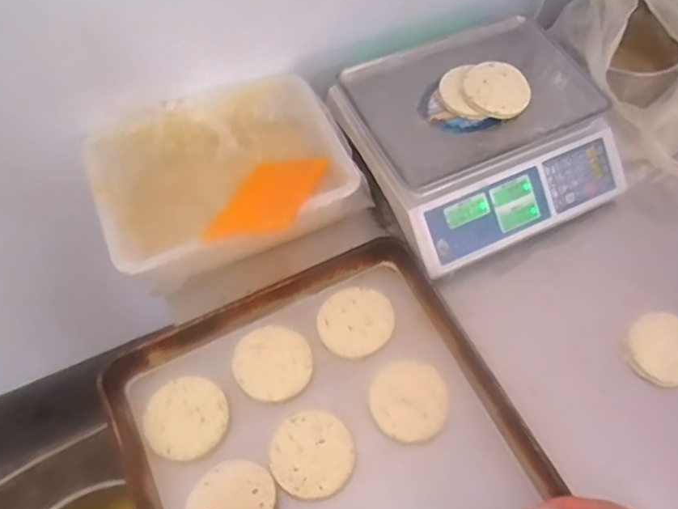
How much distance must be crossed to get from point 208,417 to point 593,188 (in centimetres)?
59.5

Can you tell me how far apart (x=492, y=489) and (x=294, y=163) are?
469mm

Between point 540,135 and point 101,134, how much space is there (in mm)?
588

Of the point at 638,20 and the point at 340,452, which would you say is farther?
the point at 638,20

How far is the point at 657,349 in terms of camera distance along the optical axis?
0.742 m

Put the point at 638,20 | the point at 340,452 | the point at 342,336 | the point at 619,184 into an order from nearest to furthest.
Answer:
the point at 340,452 < the point at 342,336 < the point at 619,184 < the point at 638,20

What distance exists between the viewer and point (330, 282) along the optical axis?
0.810 m

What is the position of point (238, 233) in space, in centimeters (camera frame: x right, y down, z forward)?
(-11.8, -2.5, 74.7)

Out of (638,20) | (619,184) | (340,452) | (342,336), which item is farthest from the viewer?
(638,20)

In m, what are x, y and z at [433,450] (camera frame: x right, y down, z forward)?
(0.112, 0.228, 0.717)

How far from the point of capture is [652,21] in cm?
94.4

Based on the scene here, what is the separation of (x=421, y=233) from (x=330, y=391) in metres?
0.228

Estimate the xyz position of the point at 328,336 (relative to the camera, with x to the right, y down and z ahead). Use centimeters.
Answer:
(-1.0, 10.2, 77.8)

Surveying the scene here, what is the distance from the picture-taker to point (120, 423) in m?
0.708

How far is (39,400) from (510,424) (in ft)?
3.880

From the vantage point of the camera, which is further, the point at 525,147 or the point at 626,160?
the point at 626,160

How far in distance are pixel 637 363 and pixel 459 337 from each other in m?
0.231

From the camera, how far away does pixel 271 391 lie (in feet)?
2.422

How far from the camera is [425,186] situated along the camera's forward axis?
0.785 metres

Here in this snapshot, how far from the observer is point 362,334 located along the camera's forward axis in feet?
2.525

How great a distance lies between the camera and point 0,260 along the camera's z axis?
50.16 inches

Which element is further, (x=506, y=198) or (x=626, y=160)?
(x=626, y=160)

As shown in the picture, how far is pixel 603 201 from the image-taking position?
860 millimetres
